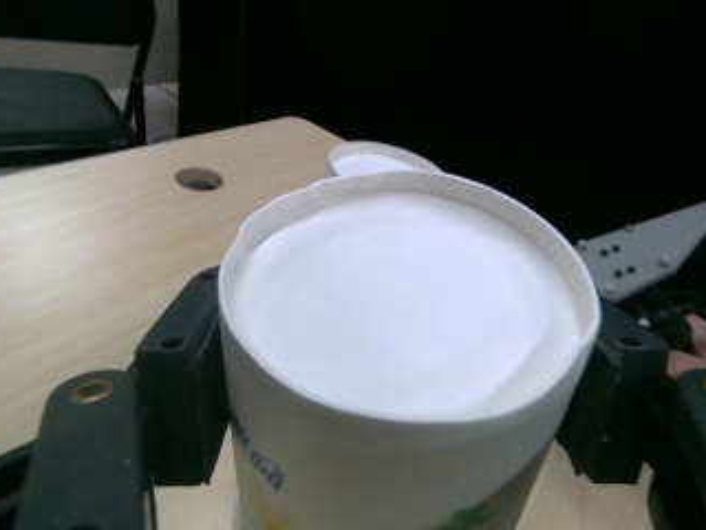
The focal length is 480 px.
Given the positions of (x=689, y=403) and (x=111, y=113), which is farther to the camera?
(x=111, y=113)

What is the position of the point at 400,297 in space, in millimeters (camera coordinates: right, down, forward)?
(8, 5, 79)

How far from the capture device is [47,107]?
3.326 ft

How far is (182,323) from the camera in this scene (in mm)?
77

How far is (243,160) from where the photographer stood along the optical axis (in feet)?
1.82

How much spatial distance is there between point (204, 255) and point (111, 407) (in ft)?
1.16

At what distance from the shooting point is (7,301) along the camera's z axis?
0.31 m

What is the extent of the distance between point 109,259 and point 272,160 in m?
0.26

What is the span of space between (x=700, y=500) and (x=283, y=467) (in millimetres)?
55

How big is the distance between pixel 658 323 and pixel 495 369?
10.94 inches

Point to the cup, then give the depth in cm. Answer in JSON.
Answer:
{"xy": [407, 299], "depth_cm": 7.8}

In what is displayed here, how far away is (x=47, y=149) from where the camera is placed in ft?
3.07

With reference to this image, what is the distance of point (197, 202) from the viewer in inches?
18.19

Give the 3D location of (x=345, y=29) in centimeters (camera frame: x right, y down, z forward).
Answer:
(-2.0, -57.8, 117.3)

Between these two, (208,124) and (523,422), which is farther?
(208,124)

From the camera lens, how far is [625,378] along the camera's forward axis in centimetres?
7.3

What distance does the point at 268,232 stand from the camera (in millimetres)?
86

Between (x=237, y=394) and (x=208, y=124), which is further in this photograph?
(x=208, y=124)
